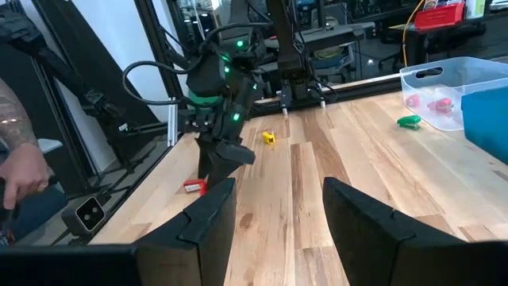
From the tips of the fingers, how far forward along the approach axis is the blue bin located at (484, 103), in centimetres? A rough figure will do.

26 cm.

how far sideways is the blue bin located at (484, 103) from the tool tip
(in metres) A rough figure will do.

Right by 0.30 m.

